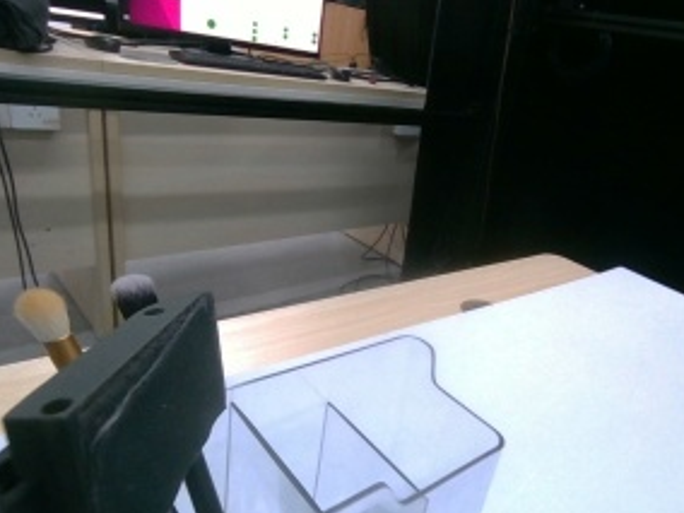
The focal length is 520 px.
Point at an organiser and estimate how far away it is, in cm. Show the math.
Location: (362, 456)
Edge pixels: (230, 452), (499, 452)
Apparent span = 499 − 230 = 269 px
Real span ≈ 9.6 cm
Depth = focal length × real span / apparent span = 520 × 9.6 / 269 = 18.6 cm
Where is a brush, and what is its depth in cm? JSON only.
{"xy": [39, 307], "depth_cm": 13.3}
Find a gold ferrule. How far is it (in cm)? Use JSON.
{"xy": [63, 348], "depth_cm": 13.8}
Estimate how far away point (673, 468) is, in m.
0.34
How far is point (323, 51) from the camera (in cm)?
204.7
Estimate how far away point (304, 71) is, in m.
1.68
